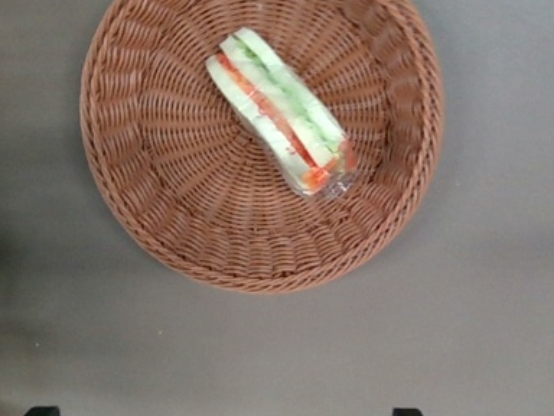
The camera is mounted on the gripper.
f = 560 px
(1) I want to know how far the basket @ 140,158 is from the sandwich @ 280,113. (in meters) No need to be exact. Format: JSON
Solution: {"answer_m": 0.16}
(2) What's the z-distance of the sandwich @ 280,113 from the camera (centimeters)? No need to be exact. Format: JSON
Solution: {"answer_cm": 41}
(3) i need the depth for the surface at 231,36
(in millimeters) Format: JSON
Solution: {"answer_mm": 462}
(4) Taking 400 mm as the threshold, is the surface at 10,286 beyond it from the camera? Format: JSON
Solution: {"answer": true}
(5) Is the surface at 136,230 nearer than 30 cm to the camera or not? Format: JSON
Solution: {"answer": false}
